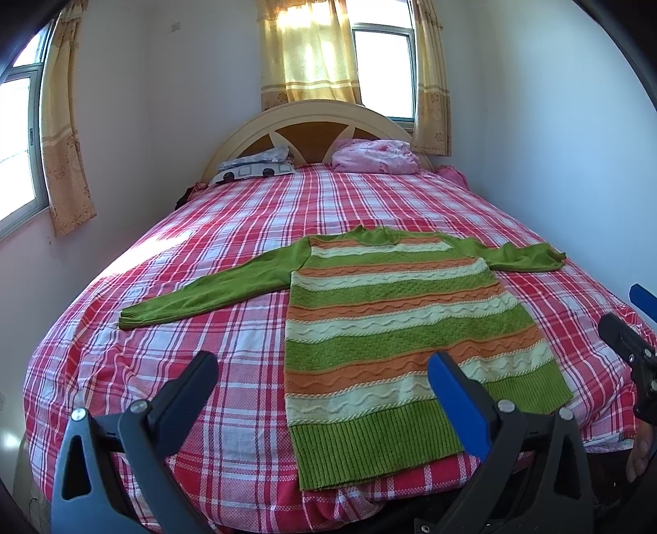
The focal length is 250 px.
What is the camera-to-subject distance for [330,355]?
0.32 meters

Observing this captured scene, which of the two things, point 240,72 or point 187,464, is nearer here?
point 187,464

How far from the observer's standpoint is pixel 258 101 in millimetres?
1576

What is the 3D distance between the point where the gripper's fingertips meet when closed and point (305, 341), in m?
0.22

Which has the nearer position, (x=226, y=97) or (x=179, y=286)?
(x=179, y=286)

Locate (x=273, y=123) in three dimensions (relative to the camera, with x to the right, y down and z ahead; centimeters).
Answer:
(-36.3, -120.7, 164.5)

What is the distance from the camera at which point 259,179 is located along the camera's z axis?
151.6 centimetres

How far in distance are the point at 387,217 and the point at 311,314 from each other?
50.5 centimetres

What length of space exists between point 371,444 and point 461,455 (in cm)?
10.4

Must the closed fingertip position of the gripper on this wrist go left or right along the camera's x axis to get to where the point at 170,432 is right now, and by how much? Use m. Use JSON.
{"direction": "left", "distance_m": 0.050}

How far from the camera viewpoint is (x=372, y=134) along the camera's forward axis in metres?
1.69

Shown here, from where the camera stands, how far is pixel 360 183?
118.9 cm

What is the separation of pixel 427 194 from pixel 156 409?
1.15 m

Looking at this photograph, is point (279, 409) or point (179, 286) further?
point (179, 286)

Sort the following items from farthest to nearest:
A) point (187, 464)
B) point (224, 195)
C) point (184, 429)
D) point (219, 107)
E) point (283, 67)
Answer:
point (219, 107) > point (283, 67) > point (224, 195) > point (187, 464) > point (184, 429)

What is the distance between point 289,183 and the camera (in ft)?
4.25

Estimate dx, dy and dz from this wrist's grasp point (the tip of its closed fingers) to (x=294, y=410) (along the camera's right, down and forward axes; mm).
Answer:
(-29, 111, 123)

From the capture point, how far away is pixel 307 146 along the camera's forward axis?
176.0 centimetres

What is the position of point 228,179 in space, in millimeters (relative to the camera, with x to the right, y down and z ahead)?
(-618, -680, 1515)

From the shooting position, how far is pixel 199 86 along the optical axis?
1.44 meters

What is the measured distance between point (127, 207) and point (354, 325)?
1924mm

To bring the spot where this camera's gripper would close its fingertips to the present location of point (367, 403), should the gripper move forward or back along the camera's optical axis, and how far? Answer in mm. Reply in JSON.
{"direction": "forward", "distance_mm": 122}

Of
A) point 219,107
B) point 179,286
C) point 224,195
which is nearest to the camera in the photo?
point 179,286

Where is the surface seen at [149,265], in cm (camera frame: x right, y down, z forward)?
(-48.4, -4.2, 59.3)

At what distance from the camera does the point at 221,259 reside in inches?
22.99

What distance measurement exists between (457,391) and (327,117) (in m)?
2.00

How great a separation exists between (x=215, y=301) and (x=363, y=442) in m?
0.34
